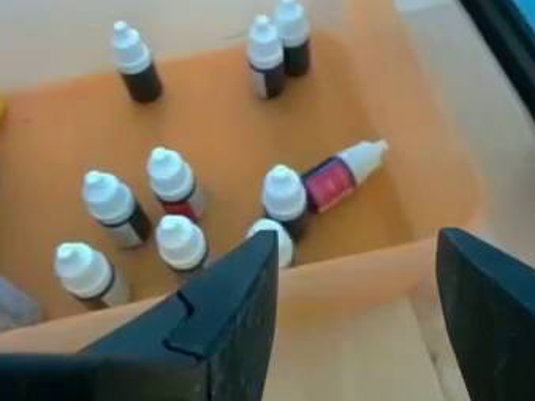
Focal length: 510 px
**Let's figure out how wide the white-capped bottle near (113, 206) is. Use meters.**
0.018

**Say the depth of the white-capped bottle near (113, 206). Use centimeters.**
20.9

